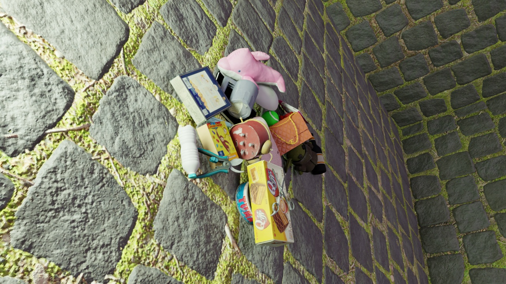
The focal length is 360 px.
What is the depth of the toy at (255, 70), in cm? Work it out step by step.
Opposite edges: (217, 63), (284, 81)
Real span: about 23.9 cm
Span in the image = sqrt((284 - 217)^2 + (81 - 63)^2) = 69 px
Depth = focal length * real span / span in the image = 360 * 23.9 / 69 = 124.7 cm
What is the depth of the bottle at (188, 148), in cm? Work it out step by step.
Opposite edges: (186, 125), (193, 178)
Real span: about 13.6 cm
Span in the image = sqrt((193 - 186)^2 + (178 - 125)^2) = 53 px
Depth = focal length * real span / span in the image = 360 * 13.6 / 53 = 92.4 cm
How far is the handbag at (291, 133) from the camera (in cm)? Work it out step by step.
Opposite edges: (274, 141), (305, 123)
Real span: about 12.8 cm
Span in the image = sqrt((305 - 274)^2 + (141 - 123)^2) = 36 px
Depth = focal length * real span / span in the image = 360 * 12.8 / 36 = 128.0 cm
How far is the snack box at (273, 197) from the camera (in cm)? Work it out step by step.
Opposite edges: (265, 160), (275, 246)
Real span: about 24.8 cm
Span in the image = sqrt((275 - 265)^2 + (246 - 160)^2) = 87 px
Depth = focal length * real span / span in the image = 360 * 24.8 / 87 = 102.6 cm
